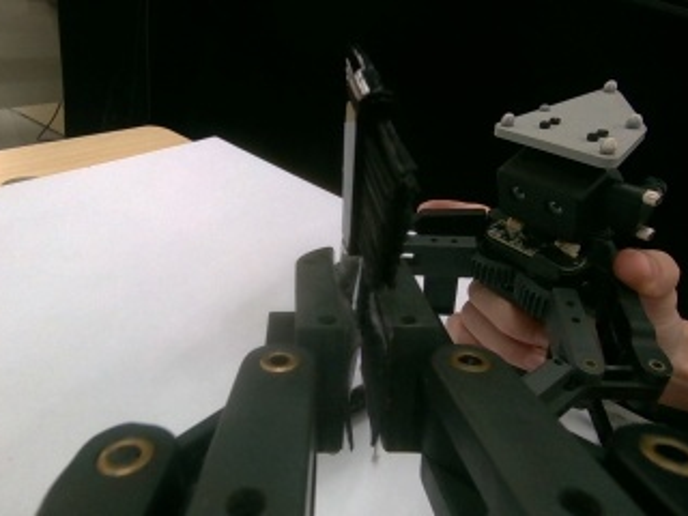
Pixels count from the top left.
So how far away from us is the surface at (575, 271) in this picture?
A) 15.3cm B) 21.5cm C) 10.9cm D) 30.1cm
B)
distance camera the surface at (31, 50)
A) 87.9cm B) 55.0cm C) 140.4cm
C)
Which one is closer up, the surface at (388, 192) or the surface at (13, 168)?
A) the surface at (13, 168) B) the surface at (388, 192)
B)
